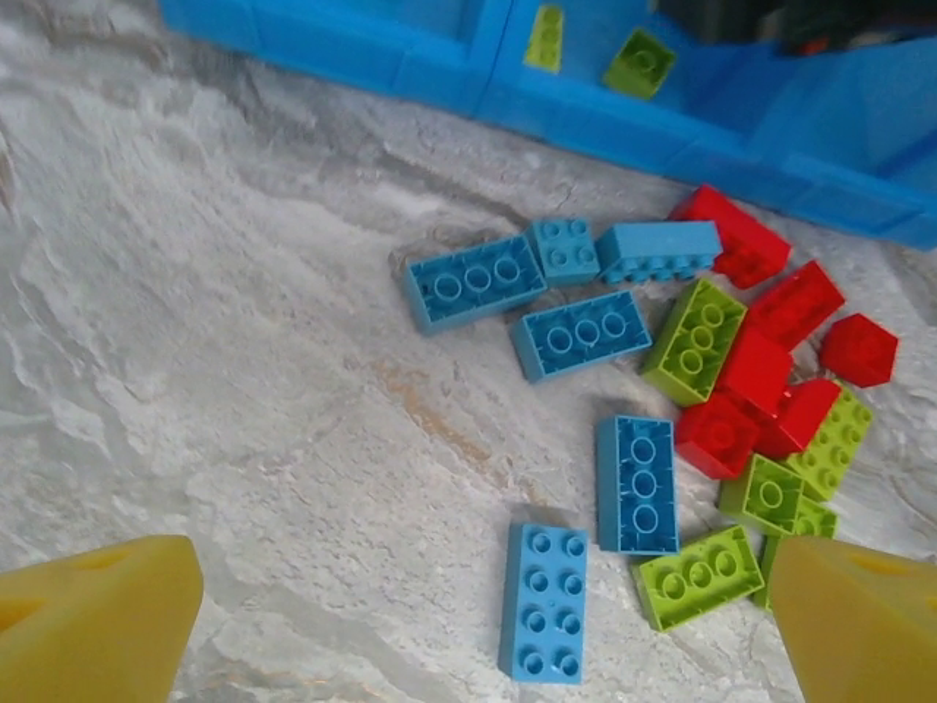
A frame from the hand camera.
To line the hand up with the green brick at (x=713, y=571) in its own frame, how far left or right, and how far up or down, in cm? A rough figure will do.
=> It's 12 cm to the right and 15 cm down in the gripper's frame.
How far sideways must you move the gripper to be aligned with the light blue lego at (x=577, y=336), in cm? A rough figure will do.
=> 5 cm to the right, approximately.
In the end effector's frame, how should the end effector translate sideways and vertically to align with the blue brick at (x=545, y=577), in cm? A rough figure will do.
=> The in-plane displacement from the gripper axis to the blue brick at (x=545, y=577) amounts to 3 cm to the right and 12 cm down.
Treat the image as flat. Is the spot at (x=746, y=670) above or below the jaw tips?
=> In the image, the spot at (x=746, y=670) is below the jaw tips.
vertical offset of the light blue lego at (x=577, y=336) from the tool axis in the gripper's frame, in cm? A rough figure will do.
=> It's 4 cm down in the gripper's frame.
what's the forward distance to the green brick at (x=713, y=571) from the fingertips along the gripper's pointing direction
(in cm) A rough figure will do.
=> 14 cm along the approach axis.
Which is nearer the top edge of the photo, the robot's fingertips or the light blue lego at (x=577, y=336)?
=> The light blue lego at (x=577, y=336) is closer to the top edge than the robot's fingertips.
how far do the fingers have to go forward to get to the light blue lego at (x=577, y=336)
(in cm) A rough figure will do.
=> Close to 19 cm.
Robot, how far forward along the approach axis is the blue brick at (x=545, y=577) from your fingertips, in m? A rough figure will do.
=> Roughly 0.11 m ahead of the tips.
